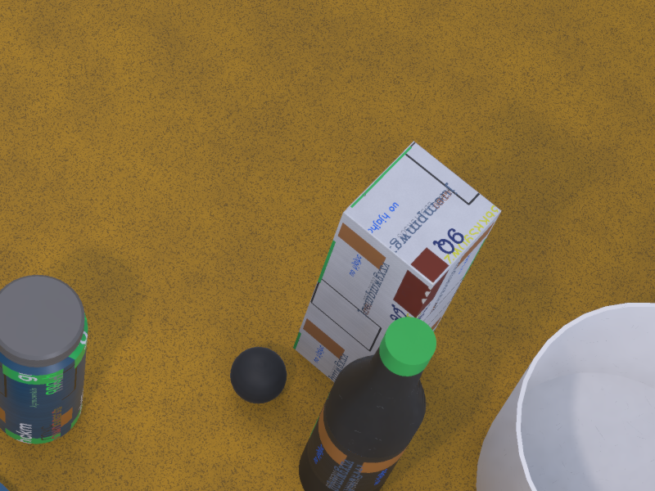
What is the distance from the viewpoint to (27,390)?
0.97m

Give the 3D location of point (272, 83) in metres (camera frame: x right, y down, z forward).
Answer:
(-0.044, -0.128, 1.230)

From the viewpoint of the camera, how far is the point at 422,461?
1.11 meters

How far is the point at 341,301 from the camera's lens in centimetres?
102.7

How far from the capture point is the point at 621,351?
112.4cm

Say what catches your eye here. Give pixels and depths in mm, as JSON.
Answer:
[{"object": "box", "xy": [394, 259], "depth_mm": 942}, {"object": "ball", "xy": [258, 375], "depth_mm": 1074}]

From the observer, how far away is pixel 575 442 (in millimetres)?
1128

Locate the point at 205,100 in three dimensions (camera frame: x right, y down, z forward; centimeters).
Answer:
(-9.5, -11.3, 121.3)

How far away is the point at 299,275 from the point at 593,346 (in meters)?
0.22

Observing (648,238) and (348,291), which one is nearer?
(348,291)

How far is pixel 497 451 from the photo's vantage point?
41.34 inches

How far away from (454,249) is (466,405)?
8.64 inches

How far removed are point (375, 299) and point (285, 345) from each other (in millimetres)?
154

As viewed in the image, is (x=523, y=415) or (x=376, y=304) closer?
(x=376, y=304)

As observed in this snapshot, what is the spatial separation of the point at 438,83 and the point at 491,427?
30.2cm

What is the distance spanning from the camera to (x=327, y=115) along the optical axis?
1.23 meters

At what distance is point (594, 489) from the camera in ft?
3.65

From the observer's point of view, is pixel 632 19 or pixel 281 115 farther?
pixel 632 19
